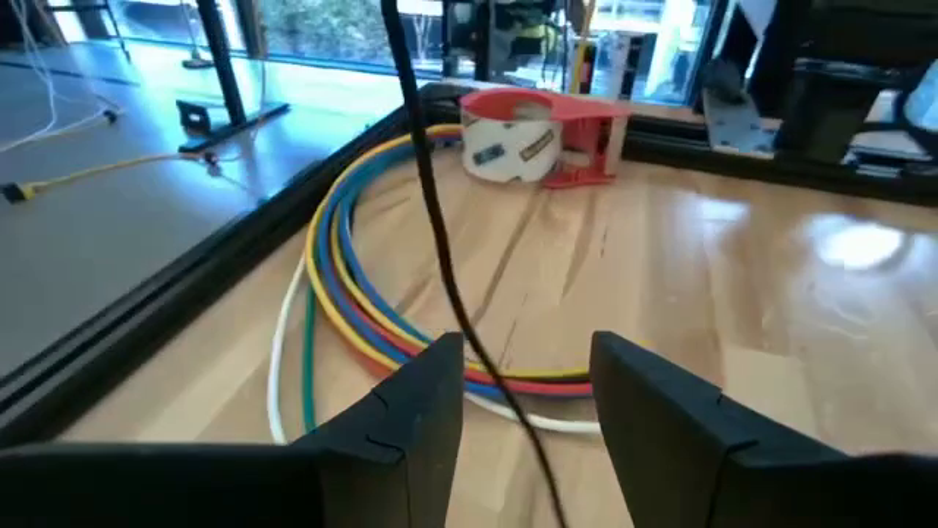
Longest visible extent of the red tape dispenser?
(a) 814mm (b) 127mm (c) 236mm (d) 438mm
b
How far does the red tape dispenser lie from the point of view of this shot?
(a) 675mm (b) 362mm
b
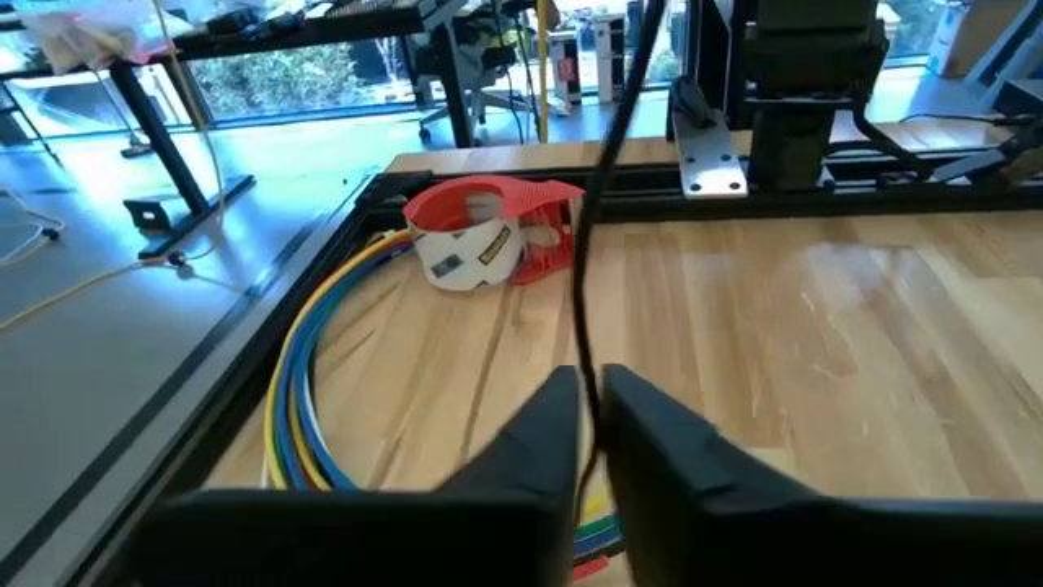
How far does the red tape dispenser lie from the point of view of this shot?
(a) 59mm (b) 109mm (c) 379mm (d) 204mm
c
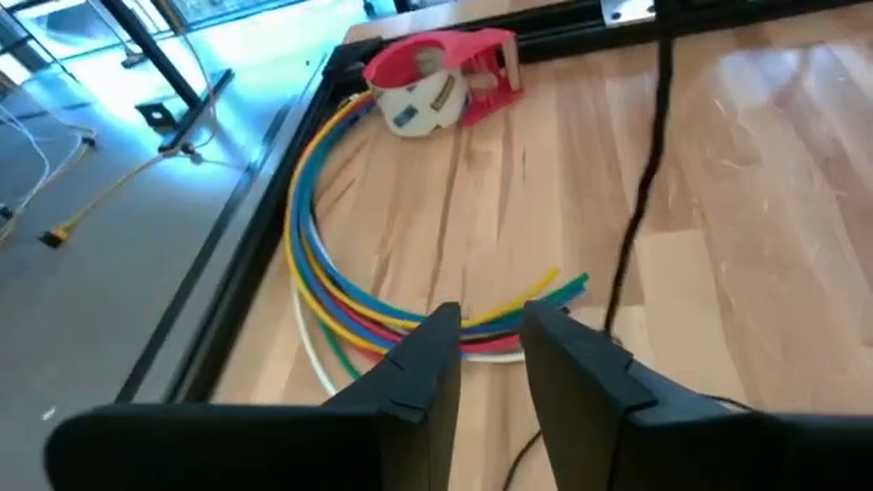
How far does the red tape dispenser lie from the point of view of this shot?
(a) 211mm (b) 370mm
b
